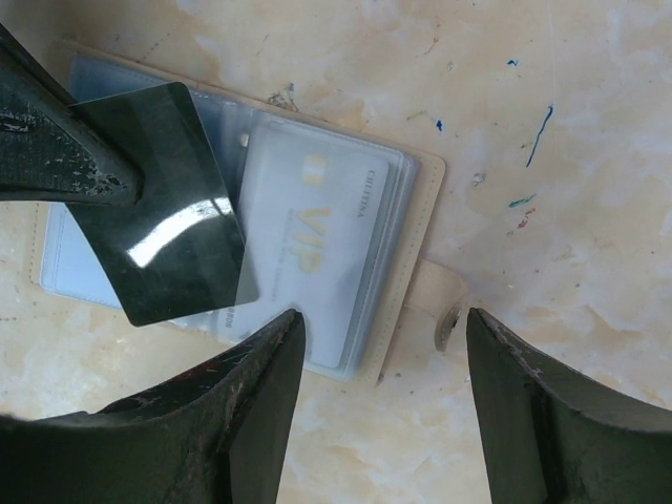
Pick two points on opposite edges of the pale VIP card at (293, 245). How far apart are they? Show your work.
Physical span ≈ 4.8 cm
Edges: (246, 234), (366, 263)
Apparent span = √((366 - 246)² + (263 - 234)²) = 123 px
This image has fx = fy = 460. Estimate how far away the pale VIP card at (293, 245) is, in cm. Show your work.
Depth = focal length · physical span / apparent span = 460 · 4.8 / 123 = 18.0 cm
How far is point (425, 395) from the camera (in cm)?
20.2
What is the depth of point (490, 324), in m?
0.123
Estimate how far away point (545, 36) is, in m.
0.169
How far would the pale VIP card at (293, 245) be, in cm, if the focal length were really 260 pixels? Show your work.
Depth = focal length · physical span / apparent span = 260 · 4.8 / 123 = 10.1 cm
